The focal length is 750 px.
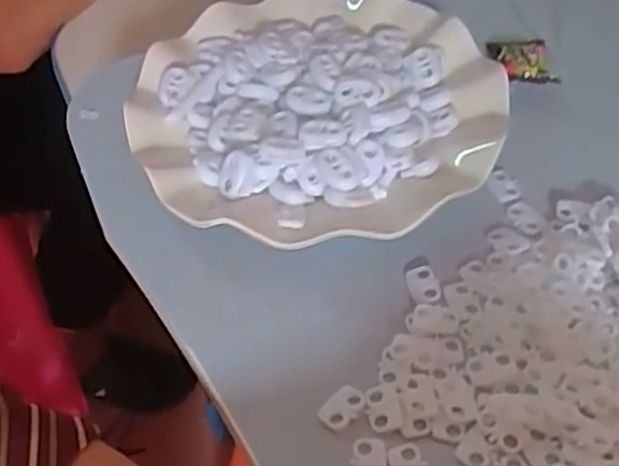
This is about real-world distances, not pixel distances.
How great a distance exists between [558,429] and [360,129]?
0.150 metres

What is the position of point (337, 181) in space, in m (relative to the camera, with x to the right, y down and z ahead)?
(0.012, -0.022, 0.324)

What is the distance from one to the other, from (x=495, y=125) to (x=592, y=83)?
0.093 meters

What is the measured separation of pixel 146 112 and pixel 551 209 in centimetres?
19.5

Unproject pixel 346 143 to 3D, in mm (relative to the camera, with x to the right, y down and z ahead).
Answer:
(16, -39, 332)

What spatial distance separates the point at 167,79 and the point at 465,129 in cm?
14.7

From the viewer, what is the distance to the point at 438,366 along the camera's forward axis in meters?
0.288

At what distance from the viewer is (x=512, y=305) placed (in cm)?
30.2

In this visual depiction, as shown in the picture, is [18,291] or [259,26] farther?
[18,291]

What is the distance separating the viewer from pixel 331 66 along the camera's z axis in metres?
0.362

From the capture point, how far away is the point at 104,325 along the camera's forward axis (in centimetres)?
95.2

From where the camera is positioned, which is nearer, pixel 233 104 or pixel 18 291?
pixel 233 104

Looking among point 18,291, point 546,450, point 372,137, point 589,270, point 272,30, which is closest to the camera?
point 546,450

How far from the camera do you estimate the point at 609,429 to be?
0.868 feet

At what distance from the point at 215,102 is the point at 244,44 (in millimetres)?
36

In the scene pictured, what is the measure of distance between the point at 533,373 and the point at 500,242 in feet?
0.212

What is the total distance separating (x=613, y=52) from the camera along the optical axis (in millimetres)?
412

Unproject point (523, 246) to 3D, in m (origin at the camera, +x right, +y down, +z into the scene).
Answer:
(0.091, 0.006, 0.322)

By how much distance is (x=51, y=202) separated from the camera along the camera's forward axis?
30.95 inches

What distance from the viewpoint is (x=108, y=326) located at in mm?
953

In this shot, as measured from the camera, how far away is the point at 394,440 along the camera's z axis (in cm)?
27.2

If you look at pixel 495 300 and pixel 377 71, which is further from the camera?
pixel 377 71

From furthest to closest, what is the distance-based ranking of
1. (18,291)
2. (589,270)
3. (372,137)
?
(18,291) → (372,137) → (589,270)
